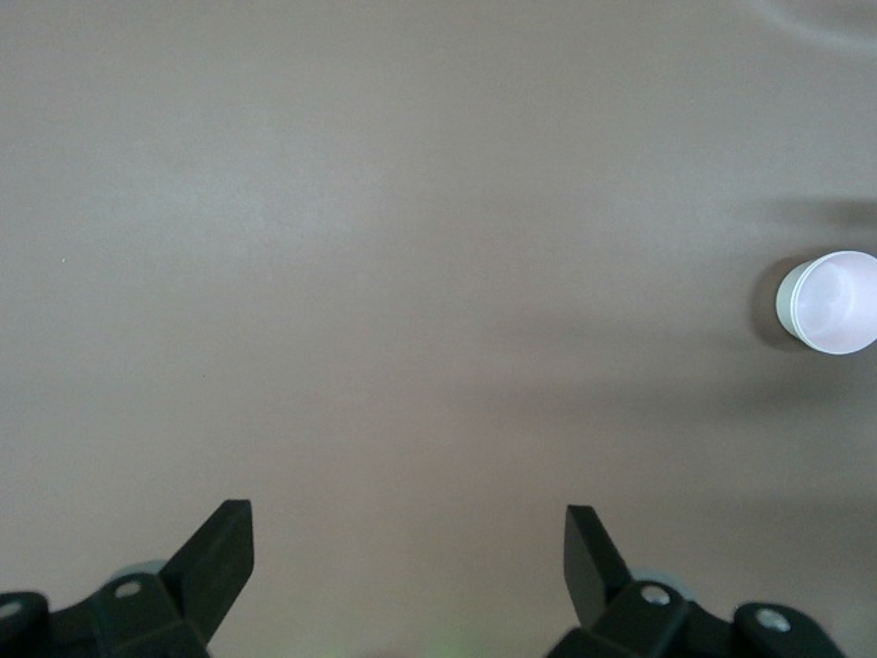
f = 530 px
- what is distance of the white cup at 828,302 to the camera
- 64.2 centimeters or so.
